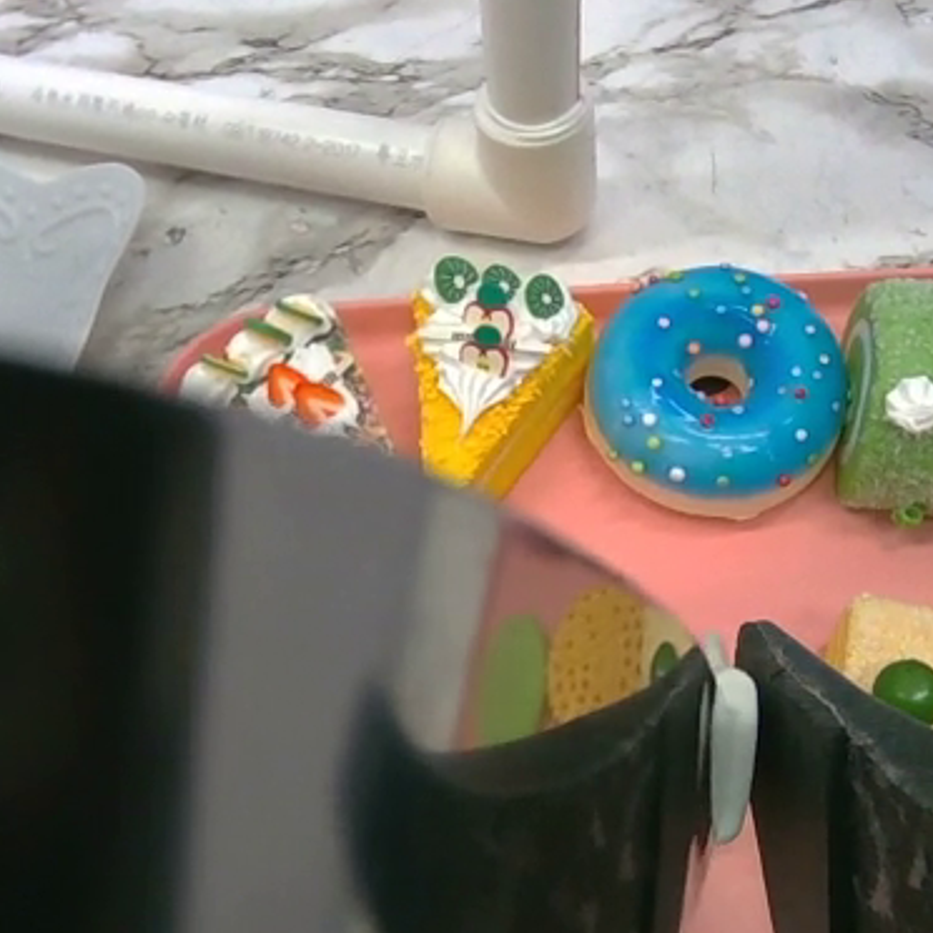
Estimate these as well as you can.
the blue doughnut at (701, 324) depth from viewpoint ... 254 millimetres.
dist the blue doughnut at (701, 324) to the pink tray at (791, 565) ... 66 millimetres.
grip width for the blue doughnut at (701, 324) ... 64 millimetres.
